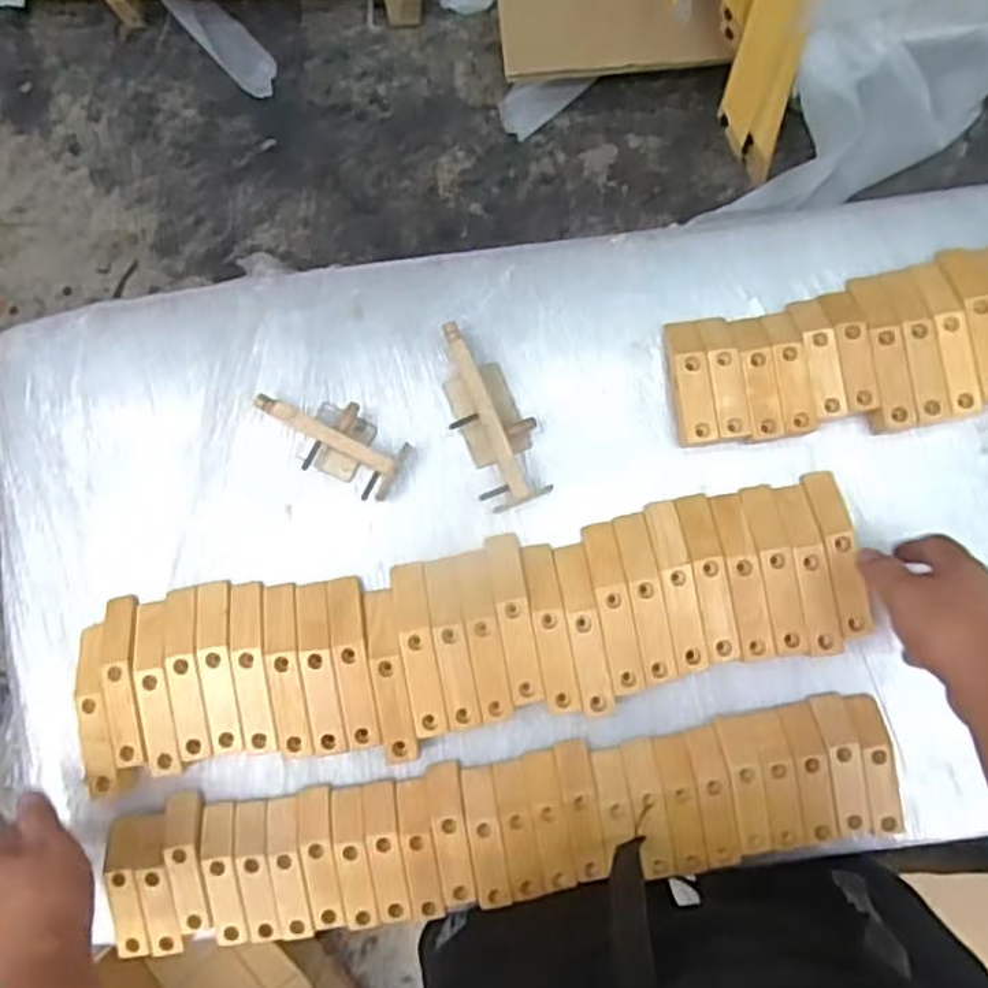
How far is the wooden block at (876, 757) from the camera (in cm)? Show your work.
Edges: (861, 695), (893, 835)
Real size ≈ 10.9 cm
Apparent size = √((893 - 861)² + (835 - 695)²) = 144 px
Focal length ≈ 820 px
Depth = focal length · real size / apparent size = 820 · 10.9 / 144 = 62.1 cm
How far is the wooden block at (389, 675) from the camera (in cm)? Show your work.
Edges: (372, 591), (403, 761)
Real size ≈ 13.1 cm
Apparent size = √((403 - 372)² + (761 - 591)²) = 173 px
Depth = focal length · real size / apparent size = 820 · 13.1 / 173 = 62.1 cm
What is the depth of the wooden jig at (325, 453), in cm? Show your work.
Edges: (253, 399), (398, 475)
Real size ≈ 12.7 cm
Apparent size = √((398 - 253)² + (475 - 399)²) = 164 px
Depth = focal length · real size / apparent size = 820 · 12.7 / 164 = 63.5 cm
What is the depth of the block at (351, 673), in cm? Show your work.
Edges: (341, 578), (362, 748)
Real size ≈ 13.1 cm
Apparent size = √((362 - 341)² + (748 - 578)²) = 171 px
Depth = focal length · real size / apparent size = 820 · 13.1 / 171 = 62.8 cm
